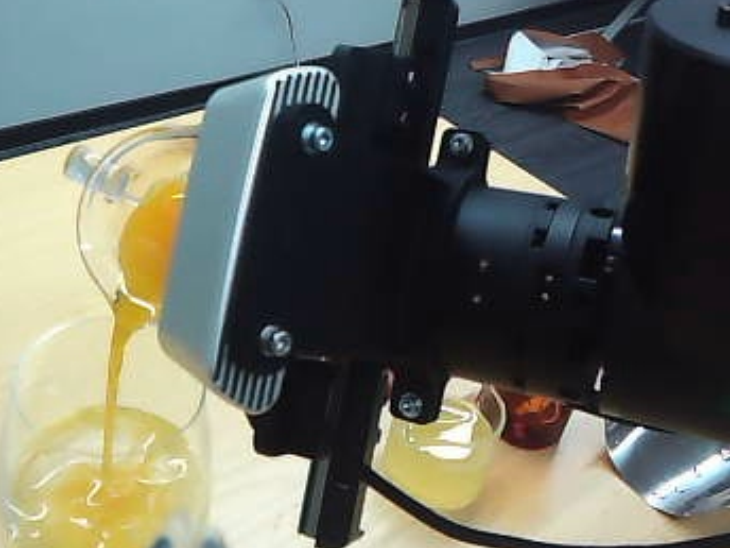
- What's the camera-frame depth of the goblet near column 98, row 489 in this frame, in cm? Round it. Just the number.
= 33
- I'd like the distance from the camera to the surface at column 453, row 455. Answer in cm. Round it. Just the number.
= 55
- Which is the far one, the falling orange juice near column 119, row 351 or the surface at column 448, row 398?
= surface at column 448, row 398
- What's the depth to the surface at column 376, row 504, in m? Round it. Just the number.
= 0.56
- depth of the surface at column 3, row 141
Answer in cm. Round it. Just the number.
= 215
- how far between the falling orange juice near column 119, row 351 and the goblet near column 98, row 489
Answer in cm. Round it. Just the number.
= 5
